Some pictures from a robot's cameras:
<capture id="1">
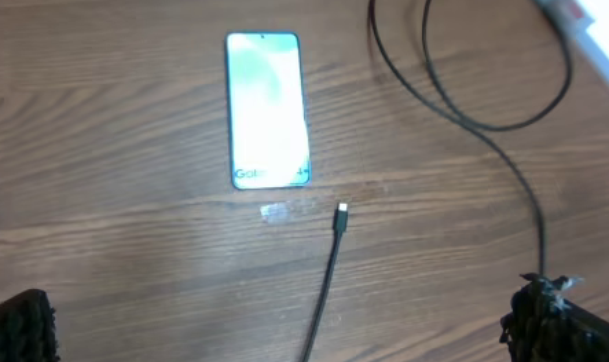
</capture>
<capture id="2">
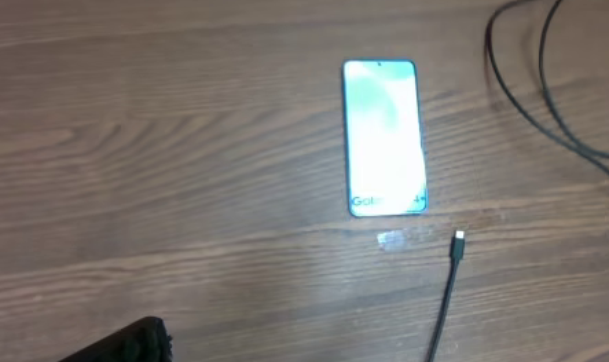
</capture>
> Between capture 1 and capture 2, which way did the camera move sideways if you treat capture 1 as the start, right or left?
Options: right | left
left
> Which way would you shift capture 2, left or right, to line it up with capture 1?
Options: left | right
left
